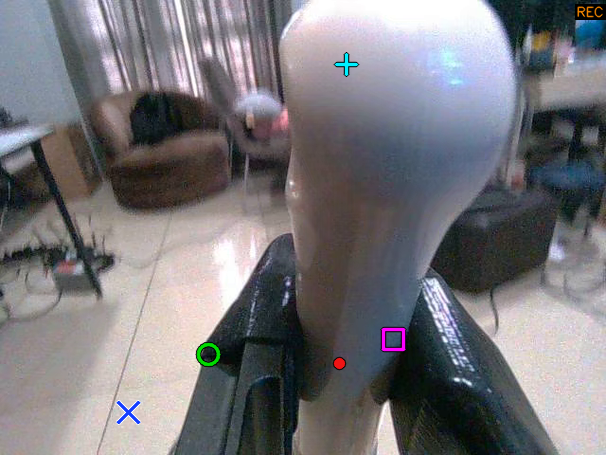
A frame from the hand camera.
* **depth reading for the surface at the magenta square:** 2.5 inches
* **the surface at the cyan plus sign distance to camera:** 2.3 inches
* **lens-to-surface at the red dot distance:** 2.6 inches
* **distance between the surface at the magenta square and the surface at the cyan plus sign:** 1.7 inches
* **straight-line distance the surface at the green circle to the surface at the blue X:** 44.8 inches
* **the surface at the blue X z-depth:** 39.6 inches
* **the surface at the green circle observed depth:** 2.6 inches
